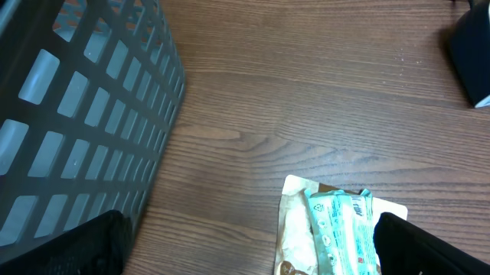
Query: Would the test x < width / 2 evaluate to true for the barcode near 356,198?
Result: no
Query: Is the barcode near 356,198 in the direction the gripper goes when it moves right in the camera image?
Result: yes
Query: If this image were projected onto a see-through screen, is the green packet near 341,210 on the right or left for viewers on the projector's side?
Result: right
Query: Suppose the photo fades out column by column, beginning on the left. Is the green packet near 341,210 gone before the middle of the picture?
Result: no
